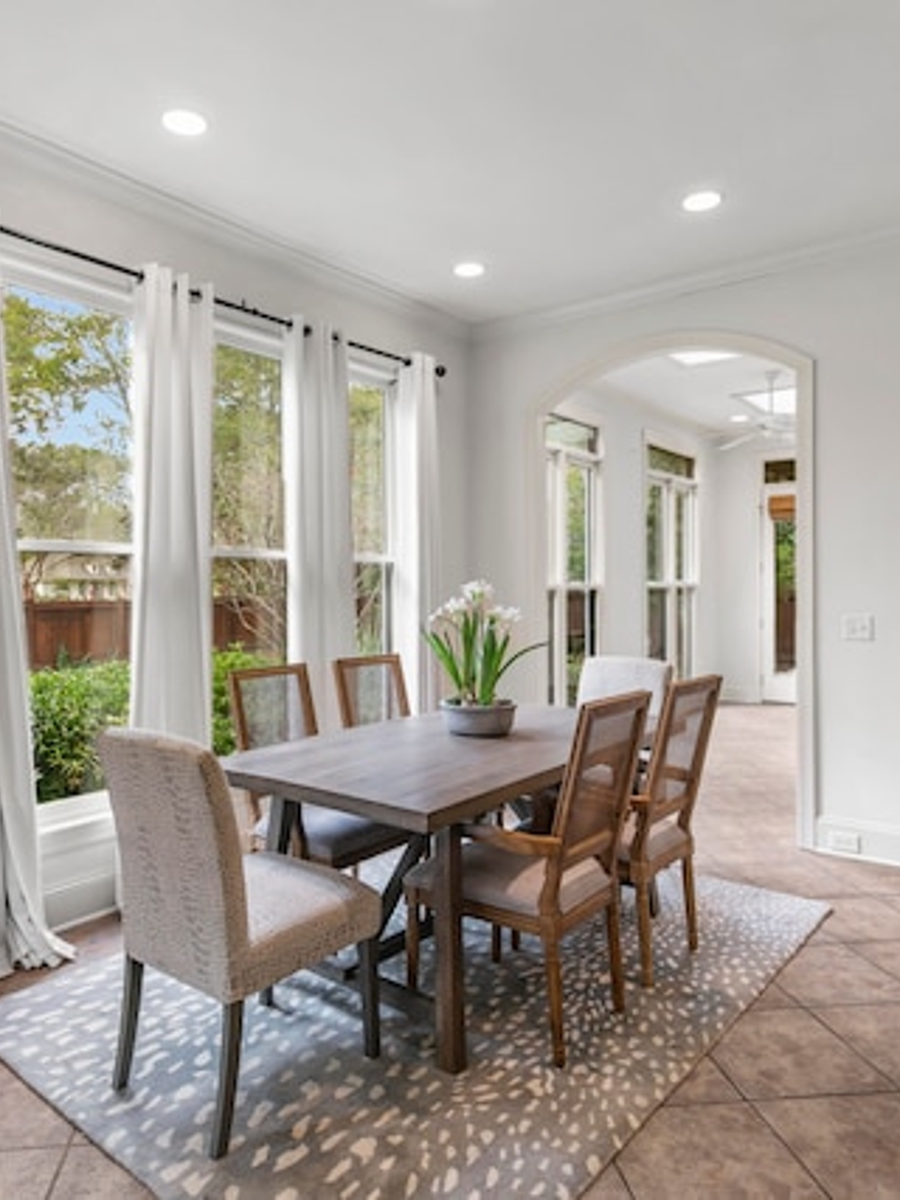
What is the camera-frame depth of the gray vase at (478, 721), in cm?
310.2
